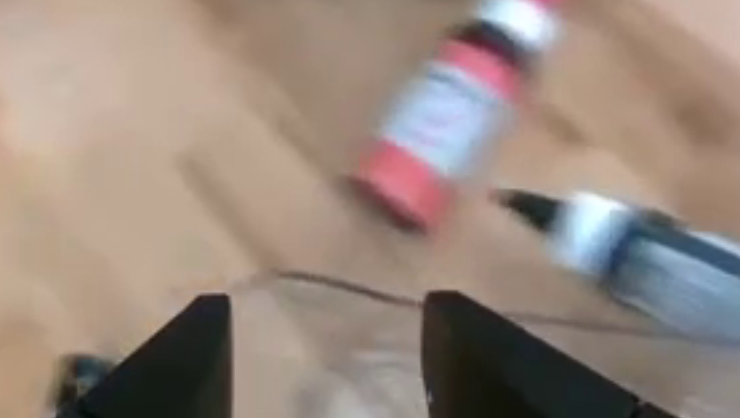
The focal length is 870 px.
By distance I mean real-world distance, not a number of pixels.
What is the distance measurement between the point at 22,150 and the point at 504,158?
21.3cm

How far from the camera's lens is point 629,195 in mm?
337

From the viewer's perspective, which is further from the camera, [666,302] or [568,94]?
[568,94]

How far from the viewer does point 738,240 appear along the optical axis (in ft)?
1.077

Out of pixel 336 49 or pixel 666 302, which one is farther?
pixel 336 49

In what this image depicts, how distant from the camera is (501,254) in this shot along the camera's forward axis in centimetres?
33.8

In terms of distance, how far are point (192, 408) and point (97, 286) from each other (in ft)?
1.000

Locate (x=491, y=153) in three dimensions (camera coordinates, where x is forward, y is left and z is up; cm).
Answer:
(34.9, -4.6, 2.2)

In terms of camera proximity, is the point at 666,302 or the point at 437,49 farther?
the point at 437,49

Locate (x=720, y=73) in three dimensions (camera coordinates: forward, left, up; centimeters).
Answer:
(34.3, -13.0, 5.1)

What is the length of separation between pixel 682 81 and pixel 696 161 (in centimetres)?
3.2

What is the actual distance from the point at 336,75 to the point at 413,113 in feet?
0.185

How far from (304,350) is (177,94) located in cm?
12.6

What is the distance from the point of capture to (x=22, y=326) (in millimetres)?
361

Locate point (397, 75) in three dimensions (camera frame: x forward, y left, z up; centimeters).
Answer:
(36.2, -1.0, 5.5)

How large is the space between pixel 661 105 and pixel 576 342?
96 millimetres

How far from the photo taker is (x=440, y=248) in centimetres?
34.2

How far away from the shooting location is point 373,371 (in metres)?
0.333

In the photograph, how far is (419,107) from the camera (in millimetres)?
323

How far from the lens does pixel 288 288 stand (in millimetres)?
346

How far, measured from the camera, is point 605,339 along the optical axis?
1.065 feet
